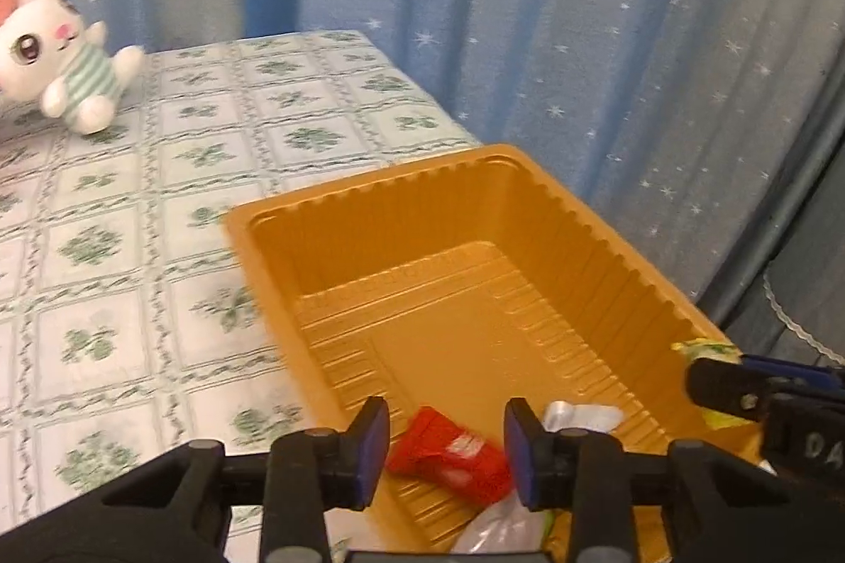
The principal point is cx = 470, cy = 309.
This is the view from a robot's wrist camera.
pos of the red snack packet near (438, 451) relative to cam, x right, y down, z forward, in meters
(-0.006, 0.082, 0.246)
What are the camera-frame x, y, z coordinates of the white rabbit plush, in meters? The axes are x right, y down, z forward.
(-0.363, -0.203, 0.338)
